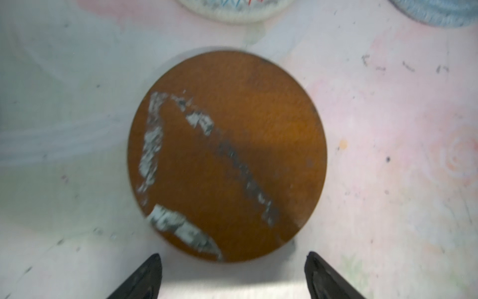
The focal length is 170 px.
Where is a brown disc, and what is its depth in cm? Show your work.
Location: (228, 148)
Opposite edges: (128, 144), (325, 167)
Apparent size = √((325 - 128)² + (167 - 144)²) = 198 px
True size ≈ 11.1 cm
Distance from the camera = focal length × true size / apparent size = 170 × 11.1 / 198 = 9.5 cm
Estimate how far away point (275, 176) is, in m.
0.10
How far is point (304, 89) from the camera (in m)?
0.11
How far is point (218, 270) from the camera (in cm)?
9.9
